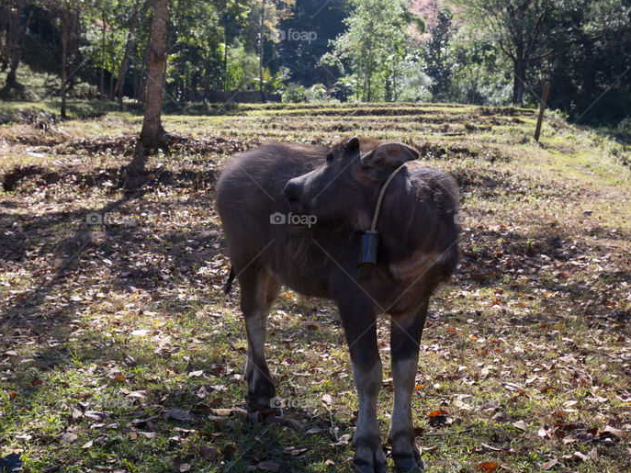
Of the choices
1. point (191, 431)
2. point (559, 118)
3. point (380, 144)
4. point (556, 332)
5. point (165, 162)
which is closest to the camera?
point (380, 144)

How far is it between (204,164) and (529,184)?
893 cm

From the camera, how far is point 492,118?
2903 centimetres

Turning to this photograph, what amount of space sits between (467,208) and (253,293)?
915 cm

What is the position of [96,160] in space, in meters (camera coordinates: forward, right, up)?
(14.52, -5.85, 2.04)

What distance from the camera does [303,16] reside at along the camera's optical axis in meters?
66.2

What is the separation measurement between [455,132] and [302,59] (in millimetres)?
42145

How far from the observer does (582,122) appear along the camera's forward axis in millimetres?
37377

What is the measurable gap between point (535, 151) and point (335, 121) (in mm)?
9207

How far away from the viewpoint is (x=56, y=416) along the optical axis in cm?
435

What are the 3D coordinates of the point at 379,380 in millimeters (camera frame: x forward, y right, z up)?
(3894, 440, -998)

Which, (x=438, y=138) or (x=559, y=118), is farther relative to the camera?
(x=559, y=118)

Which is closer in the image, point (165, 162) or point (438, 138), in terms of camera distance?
point (165, 162)

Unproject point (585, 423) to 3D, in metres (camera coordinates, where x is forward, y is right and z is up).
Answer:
(4.89, 2.28, -1.59)

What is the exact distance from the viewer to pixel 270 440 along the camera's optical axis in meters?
4.37

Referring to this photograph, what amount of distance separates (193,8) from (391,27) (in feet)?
63.3

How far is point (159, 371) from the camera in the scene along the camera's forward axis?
5355mm

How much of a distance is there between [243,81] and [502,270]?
3988cm

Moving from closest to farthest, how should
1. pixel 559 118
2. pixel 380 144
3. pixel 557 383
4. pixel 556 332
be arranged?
1. pixel 380 144
2. pixel 557 383
3. pixel 556 332
4. pixel 559 118

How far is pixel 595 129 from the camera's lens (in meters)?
34.0

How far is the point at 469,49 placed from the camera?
140 ft

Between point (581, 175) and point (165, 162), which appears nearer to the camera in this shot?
point (165, 162)

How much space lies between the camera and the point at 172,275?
8376 mm
